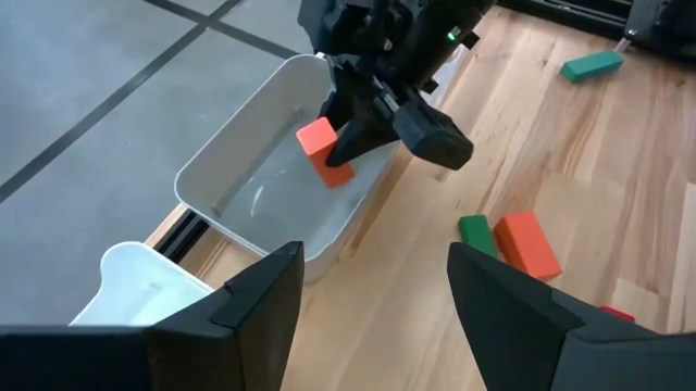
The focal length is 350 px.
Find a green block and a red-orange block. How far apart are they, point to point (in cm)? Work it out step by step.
Green block: at (593, 65), depth ≈ 43.6 cm
Red-orange block: at (318, 137), depth ≈ 30.3 cm
Difference in the image plane ≈ 35.1 cm
Depth difference = 43.6 - 30.3 = 13.3 cm
Straight-line distance = sqrt(difference in the image plane^2 + depth difference^2) = sqrt(35.1^2 + 13.3^2) = 37.5 cm
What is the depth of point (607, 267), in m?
0.322
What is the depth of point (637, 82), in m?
0.438
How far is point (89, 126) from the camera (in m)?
1.487
